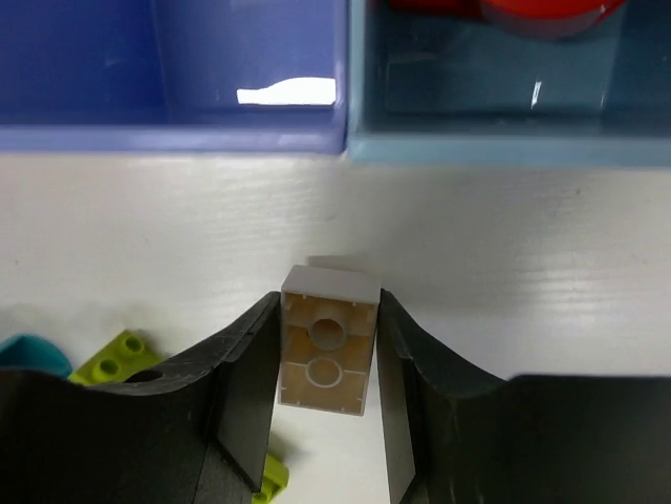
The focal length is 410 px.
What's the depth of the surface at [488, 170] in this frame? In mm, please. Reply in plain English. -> 136 mm, roughly.
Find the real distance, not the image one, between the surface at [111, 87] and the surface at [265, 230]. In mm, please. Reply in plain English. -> Estimated: 66 mm.
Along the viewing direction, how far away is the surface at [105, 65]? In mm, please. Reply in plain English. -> 110 mm.
